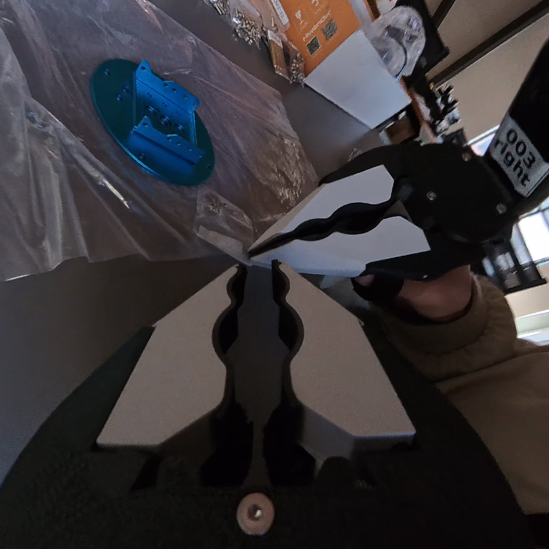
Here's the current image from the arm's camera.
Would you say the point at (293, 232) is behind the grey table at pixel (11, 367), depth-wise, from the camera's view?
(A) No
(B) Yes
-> (B) Yes
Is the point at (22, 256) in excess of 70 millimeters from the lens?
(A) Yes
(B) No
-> (A) Yes
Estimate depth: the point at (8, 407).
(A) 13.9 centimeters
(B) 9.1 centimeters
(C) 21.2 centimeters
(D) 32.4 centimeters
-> (B) 9.1 centimeters
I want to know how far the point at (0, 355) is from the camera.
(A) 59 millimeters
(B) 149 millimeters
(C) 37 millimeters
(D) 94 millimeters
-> (D) 94 millimeters
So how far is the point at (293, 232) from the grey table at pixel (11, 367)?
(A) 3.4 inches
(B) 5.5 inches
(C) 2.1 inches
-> (B) 5.5 inches
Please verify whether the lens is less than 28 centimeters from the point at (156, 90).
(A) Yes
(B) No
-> (A) Yes
